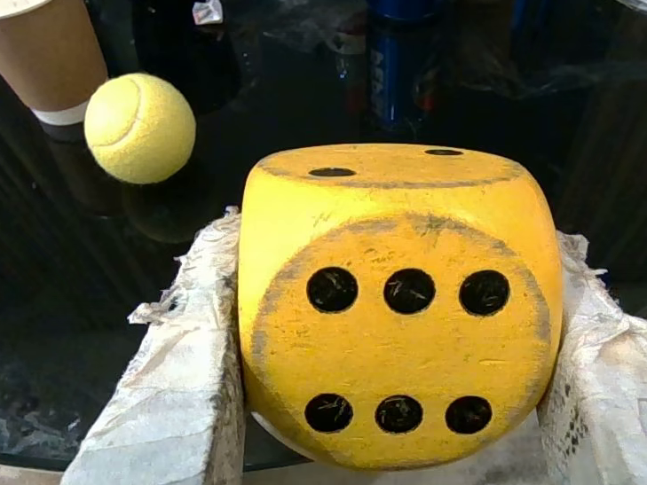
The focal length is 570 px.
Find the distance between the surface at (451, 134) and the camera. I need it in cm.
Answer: about 38.7 cm
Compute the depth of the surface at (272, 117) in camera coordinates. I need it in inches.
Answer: about 16.0 in
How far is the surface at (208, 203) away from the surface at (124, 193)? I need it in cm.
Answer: about 5.7 cm
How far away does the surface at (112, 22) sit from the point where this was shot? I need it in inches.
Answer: about 19.2 in
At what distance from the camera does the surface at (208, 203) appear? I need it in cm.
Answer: about 36.5 cm
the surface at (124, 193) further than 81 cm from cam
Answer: no
